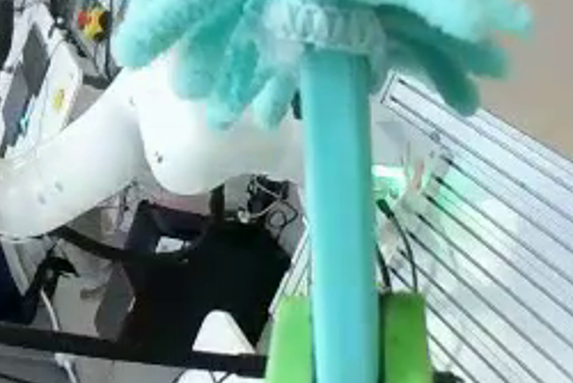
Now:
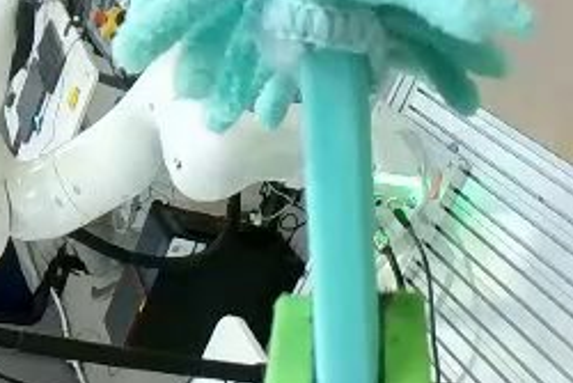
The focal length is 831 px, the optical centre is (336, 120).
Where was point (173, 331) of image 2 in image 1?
[161, 327]
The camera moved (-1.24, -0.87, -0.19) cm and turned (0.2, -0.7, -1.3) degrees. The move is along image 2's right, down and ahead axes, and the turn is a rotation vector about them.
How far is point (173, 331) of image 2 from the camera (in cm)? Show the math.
Same point in image 1: (161, 327)
Lens distortion: too large to triangulate
Depth by eye ≈ 242.6 cm
